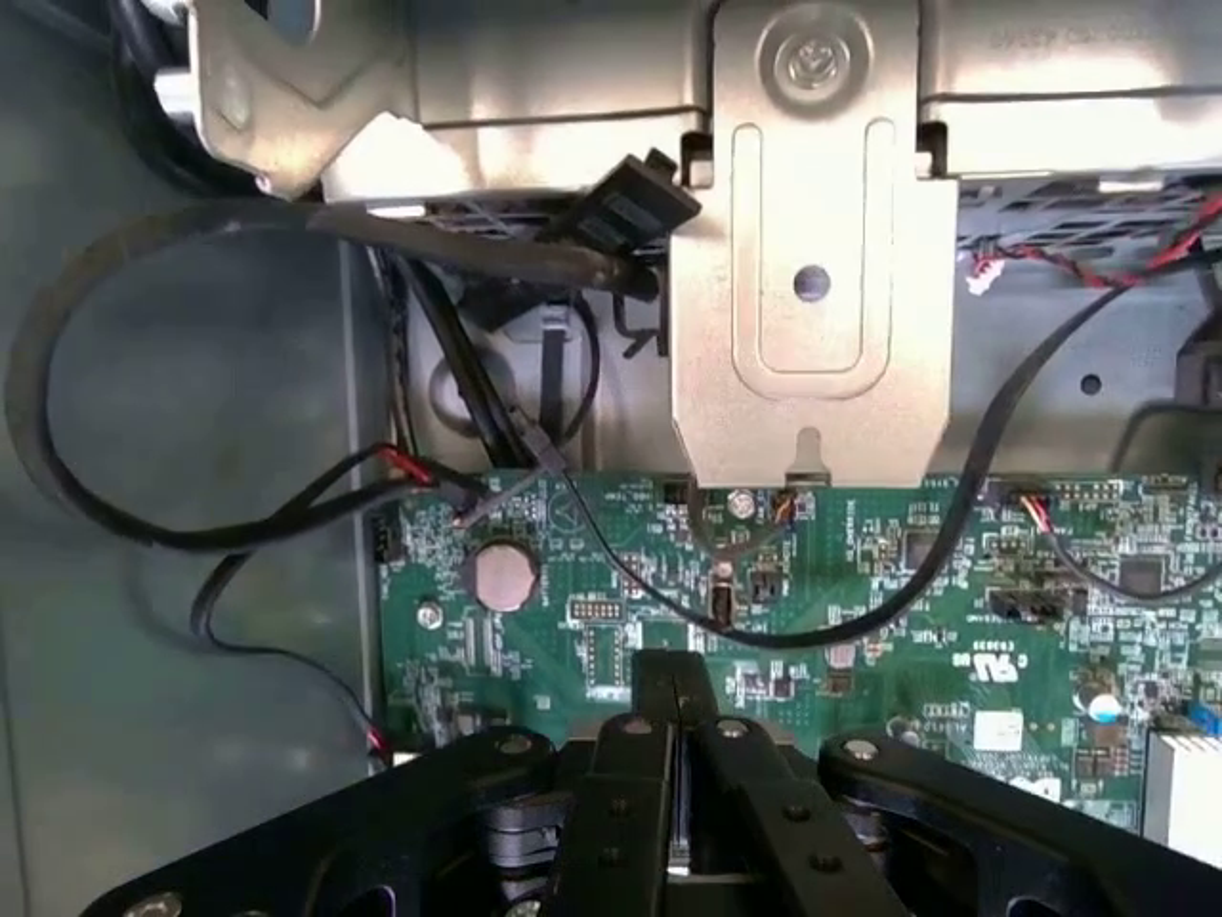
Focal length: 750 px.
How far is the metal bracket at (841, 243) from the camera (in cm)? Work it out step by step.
Actual span: about 4.8 cm
Endpoints: (673, 243), (953, 243)
Span in pixels = 953 - 673 = 280 px
Depth = focal length * actual span / span in pixels = 750 * 4.8 / 280 = 12.9 cm
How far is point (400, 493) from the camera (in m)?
0.185
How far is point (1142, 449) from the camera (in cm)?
21.8
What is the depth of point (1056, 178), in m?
0.131
